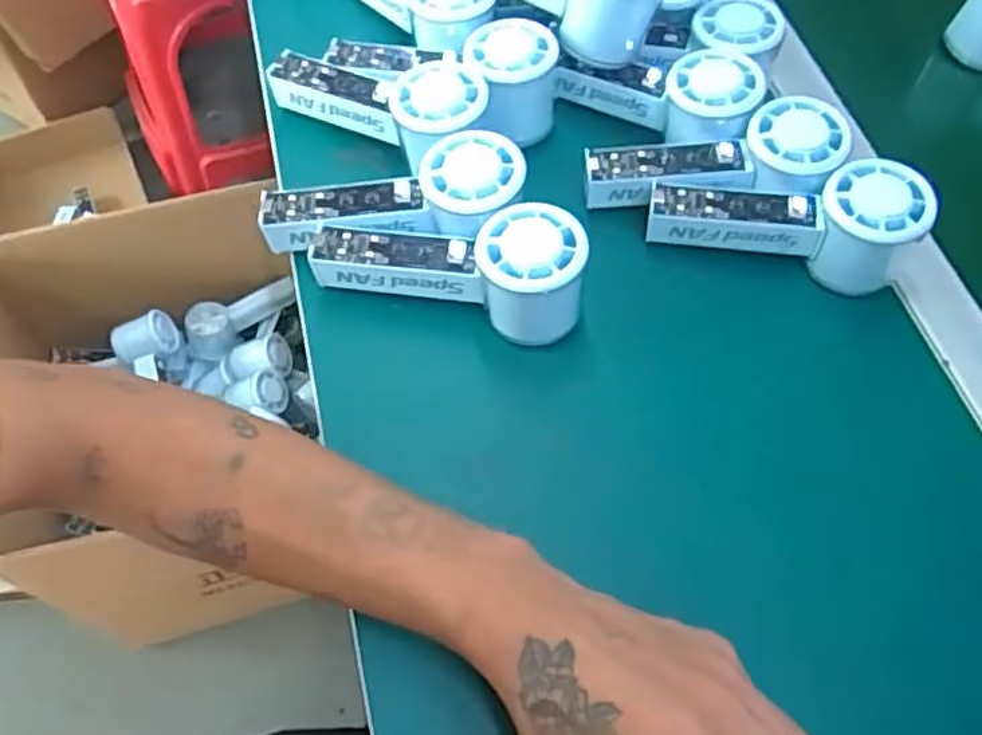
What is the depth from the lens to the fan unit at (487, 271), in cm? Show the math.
Opposite edges: (308, 260), (589, 260)
Actual size parallel to the image plane: about 15.7 cm
Size in the image = 589 - 308 = 281 px
Focal length: about 780 px
Distance from the camera = focal length * actual size / size in the image = 780 * 15.7 / 281 = 43.6 cm
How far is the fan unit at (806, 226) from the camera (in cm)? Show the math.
Opposite edges: (646, 240), (938, 205)
Actual size parallel to the image plane: about 17.3 cm
Size in the image = sqrt((938 - 646)^2 + (240 - 205)^2) = 294 px
Distance from the camera = focal length * actual size / size in the image = 780 * 17.3 / 294 = 45.9 cm
